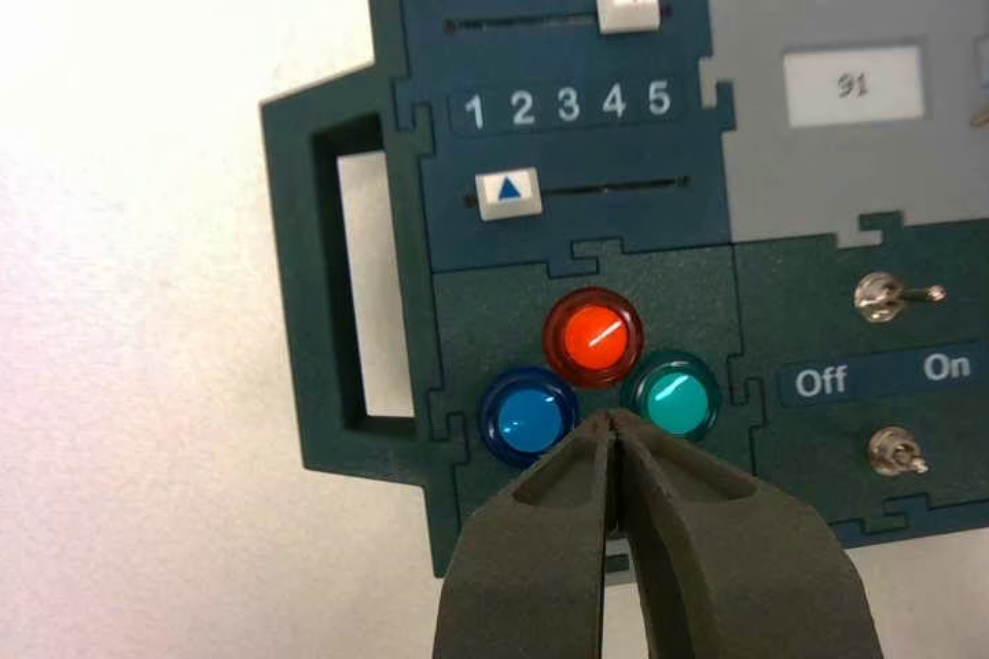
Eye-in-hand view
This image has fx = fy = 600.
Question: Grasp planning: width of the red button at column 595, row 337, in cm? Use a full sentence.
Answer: To grasp the red button at column 595, row 337, the gripper must open about 3.3 centimetres.

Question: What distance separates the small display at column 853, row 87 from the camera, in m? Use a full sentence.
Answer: Relative to the camera, the small display at column 853, row 87 sits at a depth of 0.206 metres.

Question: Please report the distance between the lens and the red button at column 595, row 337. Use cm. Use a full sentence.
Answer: Along the camera's viewing axis, the red button at column 595, row 337 is 19.1 centimetres out.

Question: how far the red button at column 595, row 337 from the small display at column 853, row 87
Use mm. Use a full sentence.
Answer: The red button at column 595, row 337 and the small display at column 853, row 87 sit about 127 millimetres from each other.

